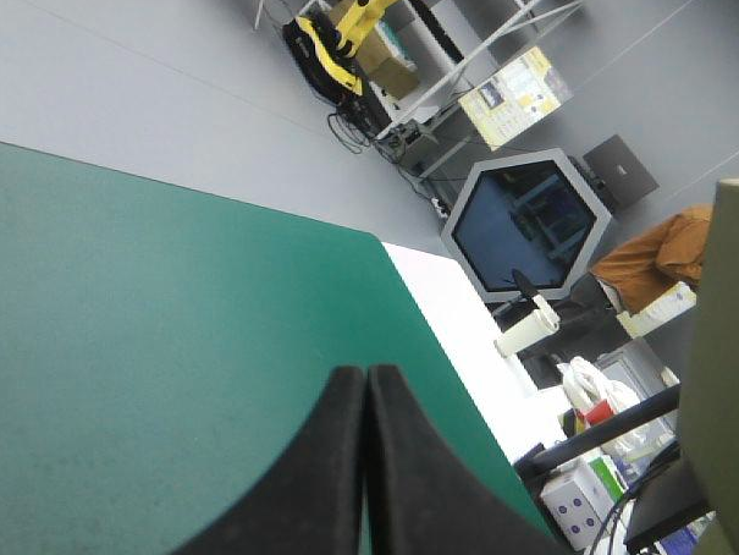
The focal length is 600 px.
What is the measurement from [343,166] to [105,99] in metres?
1.54

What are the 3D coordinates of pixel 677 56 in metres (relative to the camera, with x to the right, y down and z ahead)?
(1.865, -1.341, 3.661)

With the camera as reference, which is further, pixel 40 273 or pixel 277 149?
pixel 277 149

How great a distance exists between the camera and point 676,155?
3636 mm

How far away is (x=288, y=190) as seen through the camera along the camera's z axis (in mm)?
2653

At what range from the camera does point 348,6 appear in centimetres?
386.5

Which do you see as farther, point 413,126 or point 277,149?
point 413,126

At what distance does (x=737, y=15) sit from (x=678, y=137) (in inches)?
30.24

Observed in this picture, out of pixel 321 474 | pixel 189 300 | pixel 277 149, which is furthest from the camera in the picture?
pixel 277 149

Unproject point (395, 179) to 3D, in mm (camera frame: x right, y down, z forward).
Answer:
(169, -648, 3941)

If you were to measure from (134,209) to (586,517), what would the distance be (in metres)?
0.77

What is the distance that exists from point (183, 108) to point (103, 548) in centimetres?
225.4

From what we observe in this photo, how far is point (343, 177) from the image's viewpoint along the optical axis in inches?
128.24

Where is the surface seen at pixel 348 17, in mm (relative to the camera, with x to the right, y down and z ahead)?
(-132, -1649, 3778)

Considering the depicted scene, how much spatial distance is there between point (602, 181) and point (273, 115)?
2089 mm

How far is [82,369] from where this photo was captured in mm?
422

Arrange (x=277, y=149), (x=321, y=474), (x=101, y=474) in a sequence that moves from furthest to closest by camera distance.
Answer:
(x=277, y=149) > (x=101, y=474) > (x=321, y=474)

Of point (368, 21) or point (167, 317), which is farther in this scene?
point (368, 21)

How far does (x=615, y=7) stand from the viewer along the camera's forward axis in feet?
12.57

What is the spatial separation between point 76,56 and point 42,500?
205.2 centimetres

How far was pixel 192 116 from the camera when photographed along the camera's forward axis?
7.825 ft

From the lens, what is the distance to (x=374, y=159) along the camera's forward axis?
3880 millimetres

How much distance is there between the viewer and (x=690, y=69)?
3623 mm
